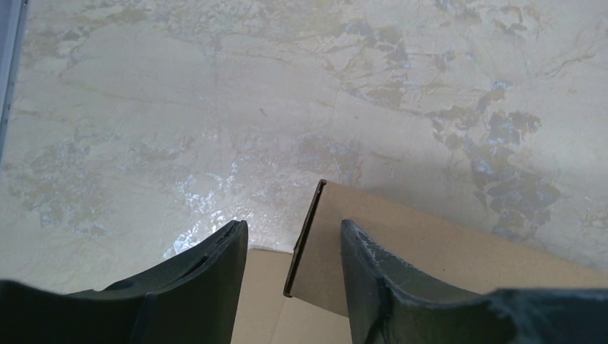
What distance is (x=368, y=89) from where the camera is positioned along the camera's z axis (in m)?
0.353

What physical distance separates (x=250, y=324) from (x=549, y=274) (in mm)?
269

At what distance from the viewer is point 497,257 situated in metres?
0.142

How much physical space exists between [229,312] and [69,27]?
415 mm

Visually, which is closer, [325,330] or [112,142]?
[325,330]

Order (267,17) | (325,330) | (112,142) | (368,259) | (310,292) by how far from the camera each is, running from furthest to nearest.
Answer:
(267,17)
(112,142)
(325,330)
(310,292)
(368,259)

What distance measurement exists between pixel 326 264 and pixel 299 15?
32.1cm

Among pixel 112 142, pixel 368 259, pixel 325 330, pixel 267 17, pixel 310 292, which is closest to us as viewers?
pixel 368 259

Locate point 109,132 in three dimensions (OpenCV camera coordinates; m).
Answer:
(-0.222, -0.047, 0.341)

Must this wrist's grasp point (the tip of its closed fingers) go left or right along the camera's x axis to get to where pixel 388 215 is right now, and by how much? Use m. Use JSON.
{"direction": "right", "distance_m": 0.046}

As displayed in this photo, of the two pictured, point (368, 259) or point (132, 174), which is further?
point (132, 174)

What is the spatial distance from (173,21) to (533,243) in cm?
47.9

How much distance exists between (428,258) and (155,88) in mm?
338

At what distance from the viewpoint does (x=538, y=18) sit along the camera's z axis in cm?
36.8

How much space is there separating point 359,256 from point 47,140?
1.294 ft

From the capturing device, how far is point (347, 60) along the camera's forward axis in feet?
1.171

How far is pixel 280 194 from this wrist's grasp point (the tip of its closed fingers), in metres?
0.189

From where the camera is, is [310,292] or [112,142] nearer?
[310,292]

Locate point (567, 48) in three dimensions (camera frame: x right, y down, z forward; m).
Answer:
(0.309, -0.151, 0.364)

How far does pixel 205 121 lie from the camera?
0.344 metres

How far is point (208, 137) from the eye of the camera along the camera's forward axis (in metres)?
0.342

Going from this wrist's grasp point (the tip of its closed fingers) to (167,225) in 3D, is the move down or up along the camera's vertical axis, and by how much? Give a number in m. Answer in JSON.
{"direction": "down", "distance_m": 0.029}

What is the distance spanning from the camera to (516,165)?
0.345 metres

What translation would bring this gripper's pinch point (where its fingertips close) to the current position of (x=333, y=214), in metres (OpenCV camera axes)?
(0.019, -0.006, -0.003)

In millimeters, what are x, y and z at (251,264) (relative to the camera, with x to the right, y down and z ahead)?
(-61, 94, 325)

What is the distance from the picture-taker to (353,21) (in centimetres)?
36.3

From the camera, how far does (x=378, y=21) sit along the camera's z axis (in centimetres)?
36.4
